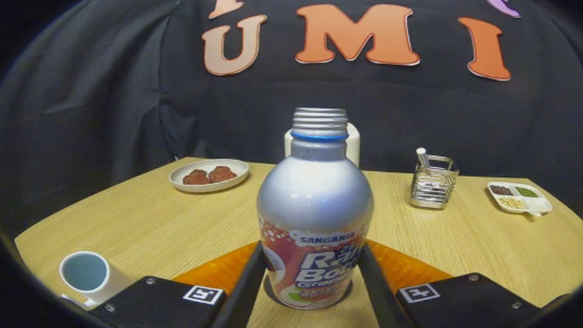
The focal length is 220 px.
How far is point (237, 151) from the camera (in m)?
0.878
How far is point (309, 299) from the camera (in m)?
0.128
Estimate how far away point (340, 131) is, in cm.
10.5
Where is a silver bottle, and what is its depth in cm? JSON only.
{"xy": [314, 214], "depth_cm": 9.9}
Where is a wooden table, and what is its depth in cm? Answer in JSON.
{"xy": [146, 224], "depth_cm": 33.2}
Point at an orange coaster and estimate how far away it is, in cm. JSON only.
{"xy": [212, 271], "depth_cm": 9.9}
